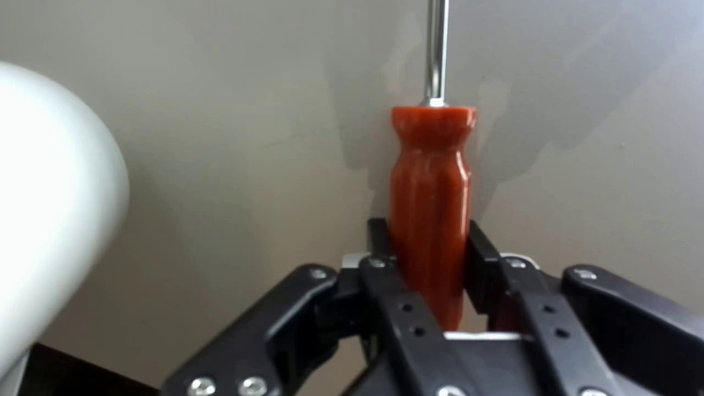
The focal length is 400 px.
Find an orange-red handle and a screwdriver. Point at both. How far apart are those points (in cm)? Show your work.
Orange-red handle: at (430, 203), depth ≈ 14.0 cm
Screwdriver: at (434, 157), depth ≈ 13.9 cm
Offset across the image ≈ 1.6 cm
Depth offset = 14.0 − 13.9 = 0.1 cm
Straight-line distance = √(offset across the image² + depth offset²) = √(1.6² + 0.1²) = 1.6 cm
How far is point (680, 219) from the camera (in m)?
0.19
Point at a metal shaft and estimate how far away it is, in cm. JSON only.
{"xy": [436, 53], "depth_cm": 14.7}
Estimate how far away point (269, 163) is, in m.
0.16
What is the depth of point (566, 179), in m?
0.18
